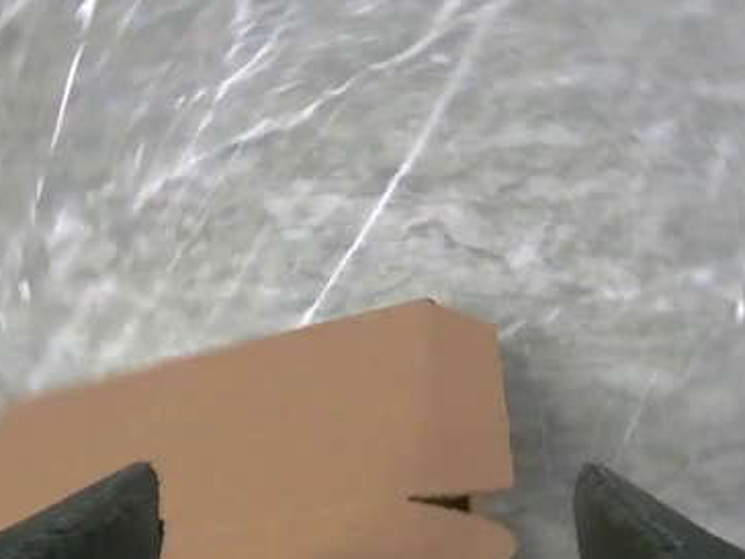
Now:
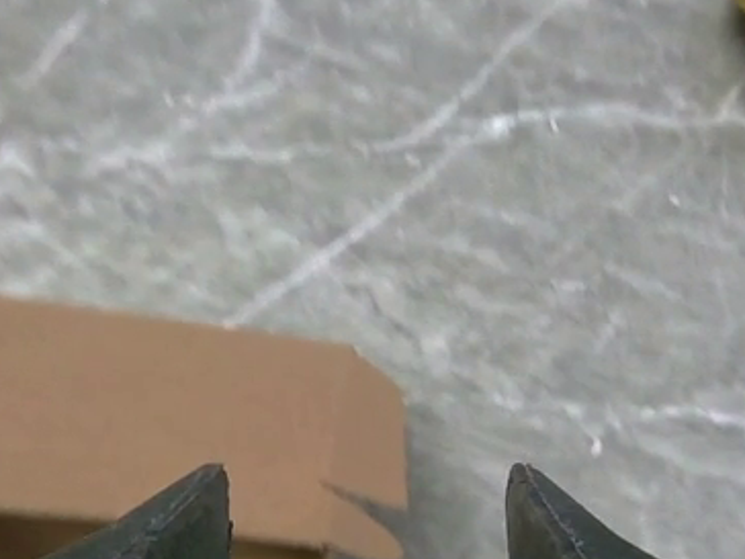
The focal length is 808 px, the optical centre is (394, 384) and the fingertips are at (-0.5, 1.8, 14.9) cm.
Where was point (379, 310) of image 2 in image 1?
[453, 241]
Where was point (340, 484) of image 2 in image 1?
[431, 491]
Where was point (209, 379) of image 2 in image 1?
[285, 402]
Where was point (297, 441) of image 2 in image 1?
[379, 448]
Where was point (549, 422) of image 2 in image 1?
[676, 300]
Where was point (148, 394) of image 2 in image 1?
[230, 440]
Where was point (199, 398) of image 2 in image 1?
[278, 428]
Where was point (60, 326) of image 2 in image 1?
[143, 390]
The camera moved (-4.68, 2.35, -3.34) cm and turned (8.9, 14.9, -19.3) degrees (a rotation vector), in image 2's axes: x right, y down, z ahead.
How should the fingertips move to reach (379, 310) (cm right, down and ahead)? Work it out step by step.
Match in image 1: (453, 241)
Lens distortion: small
With the camera's turn undone = (453, 241) rotated by (-8.9, -14.9, 19.3) degrees = (268, 358)
Disparity in x = 268 - 379 = -111 px
Pixels from centre = 268 - 394 = -126 px
Depth = (focal length · move right - pixels from centre · move ahead) / disparity = (808 · (-4.68) - (-126) · (-3.34)) / (-111) = (-3781.44 - 420.84) / (-111) = -4202.28 / (-111) = 37.9 cm
Right of the camera = (x - centre x) · depth / focal length = (379 - 394) · 37.9 / 808 = -0.7 cm
Down from the camera = (y - centre y) · depth / focal length = (310 - 384) · 37.9 / 808 = -3.5 cm
From the fingertips = (right, down, depth) - fingertips = (-0.7, -3.5, 37.9) - (-0.5, 1.8, 14.9) = (-0.2, -5.3, 23.0) cm
Would closing now pinch that exact spot? no
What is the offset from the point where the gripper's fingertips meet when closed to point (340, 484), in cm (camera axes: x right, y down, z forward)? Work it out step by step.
Match in image 1: (431, 491)
Lens distortion: small
With the camera's turn undone = (431, 491) rotated by (-8.9, -14.9, 19.3) degrees = (157, 596)
Disparity in x = 157 - 340 = -183 px
Pixels from centre = 157 - 394 = -237 px
Depth = (focal length · move right - pixels from centre · move ahead) / disparity = (808 · (-4.68) - (-237) · (-3.34)) / (-183) = (-3781.44 - 791.58) / (-183) = -4573.02 / (-183) = 25.0 cm
Right of the camera = (x - centre x) · depth / focal length = (340 - 394) · 25.0 / 808 = -1.7 cm
Down from the camera = (y - centre y) · depth / focal length = (484 - 384) · 25.0 / 808 = 3.1 cm
From the fingertips = (right, down, depth) - fingertips = (-1.7, 3.1, 25.0) - (-0.5, 1.8, 14.9) = (-1.2, 1.3, 10.1) cm
Would closing now pinch that exact spot? no
